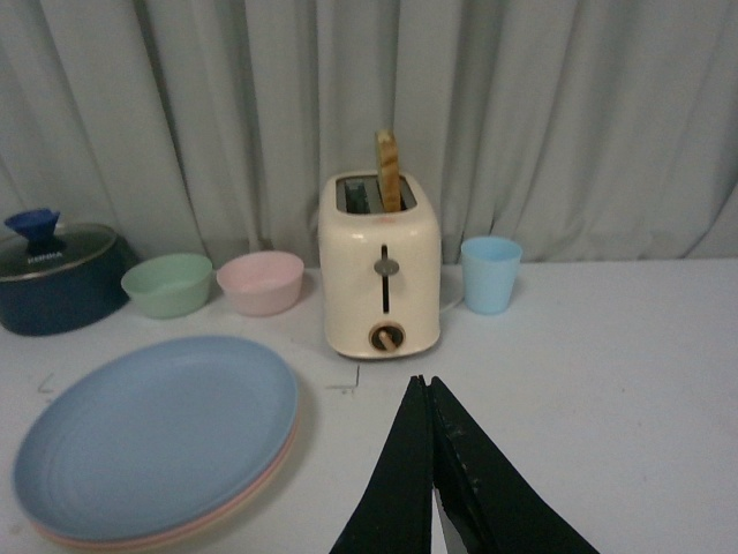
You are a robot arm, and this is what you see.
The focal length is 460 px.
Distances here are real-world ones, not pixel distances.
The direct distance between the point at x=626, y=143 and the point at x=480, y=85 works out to 21.6 cm.
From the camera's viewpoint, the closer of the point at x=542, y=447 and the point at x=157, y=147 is the point at x=542, y=447.
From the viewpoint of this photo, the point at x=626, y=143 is 61.5 cm away.
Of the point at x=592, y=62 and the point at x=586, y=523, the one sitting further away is the point at x=592, y=62.
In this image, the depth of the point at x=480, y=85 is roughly 59.1 cm.
